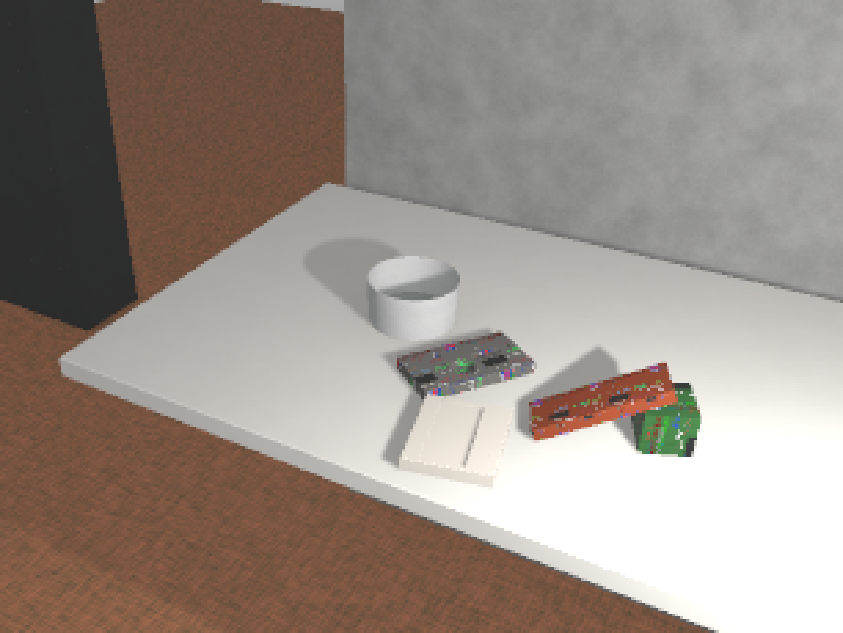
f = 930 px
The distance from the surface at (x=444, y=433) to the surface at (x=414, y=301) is 8.7 inches.
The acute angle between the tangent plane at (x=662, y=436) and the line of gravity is 0 degrees.
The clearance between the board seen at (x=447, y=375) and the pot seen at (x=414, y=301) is 1.6 inches.
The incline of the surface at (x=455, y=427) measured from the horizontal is 0 degrees.
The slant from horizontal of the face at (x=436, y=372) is 2 degrees.
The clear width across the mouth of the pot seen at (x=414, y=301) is 4.9 inches.
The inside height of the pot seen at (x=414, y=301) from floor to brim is 2.2 inches.
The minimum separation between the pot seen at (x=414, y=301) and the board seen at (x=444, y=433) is 5.6 inches.
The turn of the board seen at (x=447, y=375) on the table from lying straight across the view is 27 degrees.
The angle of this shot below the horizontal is 31 degrees.
